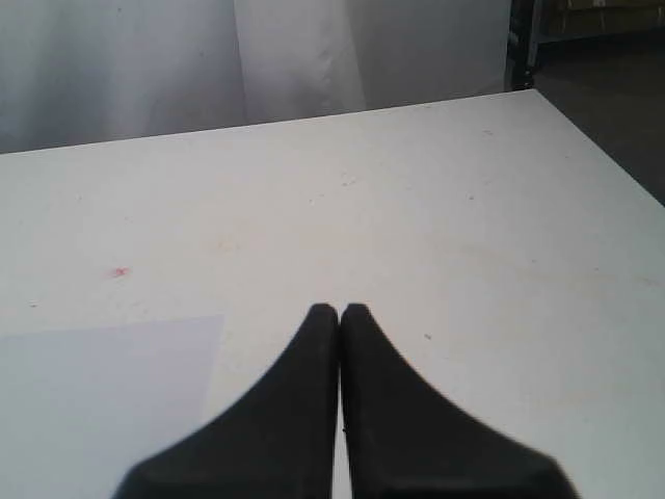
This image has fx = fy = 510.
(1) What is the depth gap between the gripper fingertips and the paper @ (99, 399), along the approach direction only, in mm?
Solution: Still 172 mm.
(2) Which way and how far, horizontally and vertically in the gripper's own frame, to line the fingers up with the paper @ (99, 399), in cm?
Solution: Move 14.8 cm to the left and 14.5 cm down.
